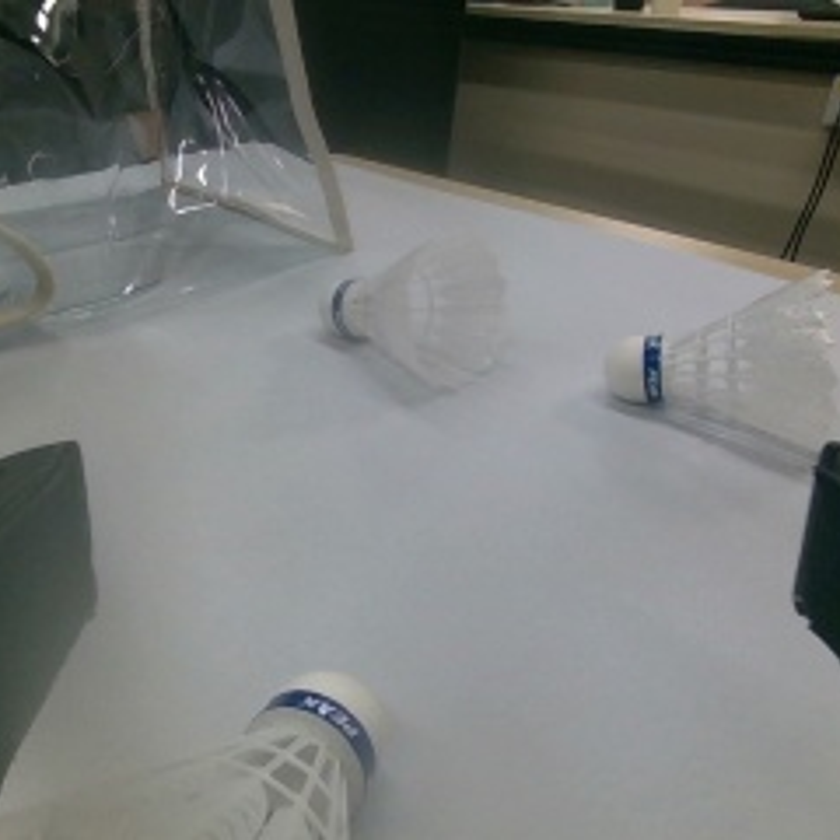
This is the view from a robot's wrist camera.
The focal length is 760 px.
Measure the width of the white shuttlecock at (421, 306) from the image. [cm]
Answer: Something like 6.0 centimeters.
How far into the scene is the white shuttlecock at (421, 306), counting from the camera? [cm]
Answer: Approximately 31.1 centimeters.
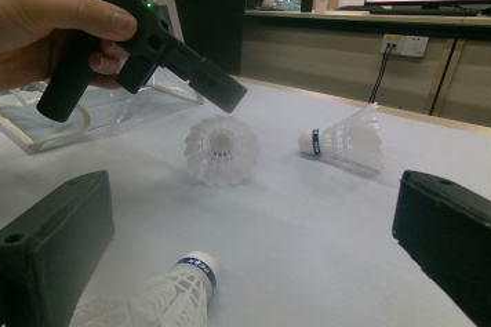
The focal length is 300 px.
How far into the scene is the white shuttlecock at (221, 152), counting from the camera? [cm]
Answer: Approximately 26.8 centimeters.
